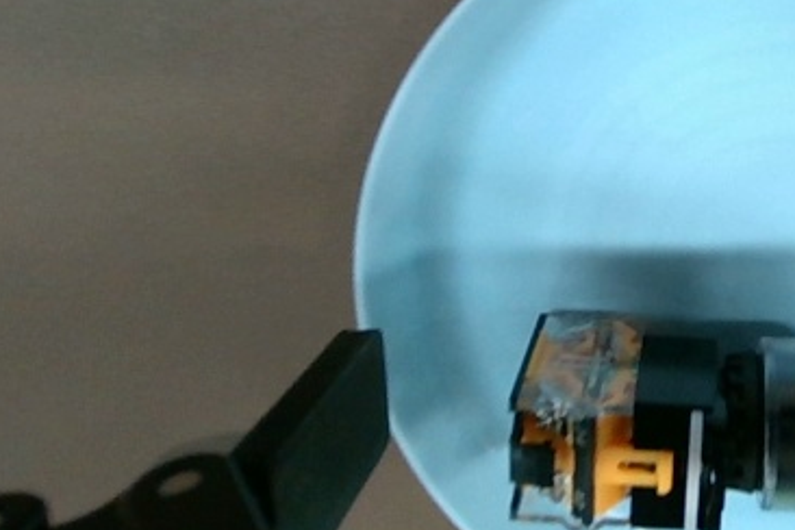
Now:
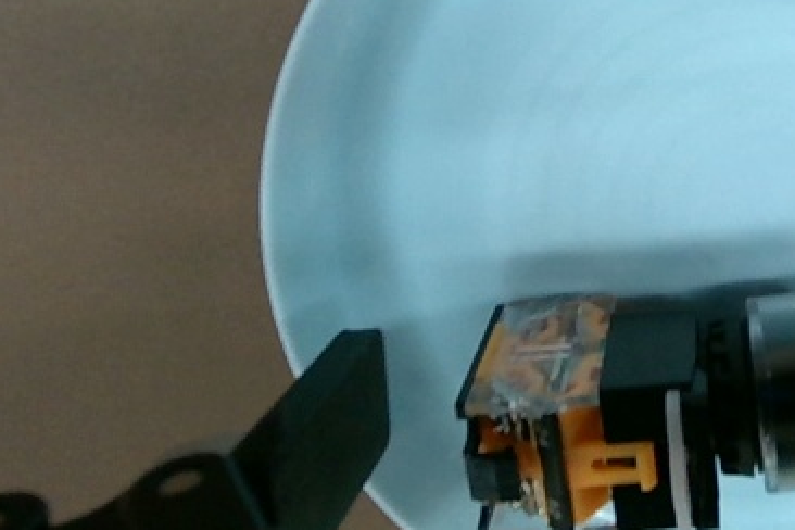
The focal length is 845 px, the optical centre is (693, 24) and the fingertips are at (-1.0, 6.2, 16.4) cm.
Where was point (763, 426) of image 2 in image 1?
[768, 451]
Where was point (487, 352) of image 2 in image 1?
[534, 356]
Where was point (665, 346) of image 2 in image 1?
[691, 371]
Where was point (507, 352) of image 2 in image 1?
[551, 358]
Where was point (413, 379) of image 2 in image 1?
[459, 366]
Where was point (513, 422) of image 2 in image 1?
[555, 420]
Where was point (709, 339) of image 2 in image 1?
[726, 369]
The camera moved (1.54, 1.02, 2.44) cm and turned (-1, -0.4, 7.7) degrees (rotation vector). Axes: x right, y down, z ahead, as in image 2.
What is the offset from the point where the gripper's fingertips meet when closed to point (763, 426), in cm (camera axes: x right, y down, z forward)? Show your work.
Same point in image 1: (768, 451)
Lens distortion: small
With the camera's turn undone = (768, 451) rotated by (1, 0.4, -7.7) degrees = (828, 419)
Parallax in x = 828 - 763 = 65 px
Pixels from centre = 828 - 693 = 135 px
Depth = (focal length * move right - pixels from centre * move ahead) / parallax = (845 * 1.54 - 135 * 2.44) / 65 = (1301.3 - 329.4) / 65 = 971.9 / 65 = 15.0 cm
Right of the camera = (x - centre x) * depth / focal length = (763 - 693) * 15.0 / 845 = 1.2 cm
Down from the camera = (y - centre y) * depth / focal length = (426 - 24) * 15.0 / 845 = 7.1 cm
Offset = (right, down, depth) - fingertips = (1.2, 7.1, 15.0) - (-1.0, 6.2, 16.4) = (2.2, 0.9, -1.4) cm
Between the fingers? maybe
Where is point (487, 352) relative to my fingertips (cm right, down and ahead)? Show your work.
Same point in image 1: (534, 356)
Lens distortion: small
With the camera's turn undone = (534, 356) rotated by (1, 0.4, -7.7) degrees = (586, 356)
Parallax in x = 586 - 487 = 99 px
Pixels from centre = 586 - 693 = -107 px
Depth = (focal length * move right - pixels from centre * move ahead) / parallax = (845 * 1.54 - (-107) * 2.44) / 99 = (1301.3 - (-261.08)) / 99 = 1562.38 / 99 = 15.8 cm
Right of the camera = (x - centre x) * depth / focal length = (487 - 693) * 15.8 / 845 = -3.9 cm
Down from the camera = (y - centre y) * depth / focal length = (352 - 24) * 15.8 / 845 = 6.1 cm
Offset = (right, down, depth) - fingertips = (-3.9, 6.1, 15.8) - (-1.0, 6.2, 16.4) = (-2.9, -0.1, -0.6) cm
Between the fingers? maybe
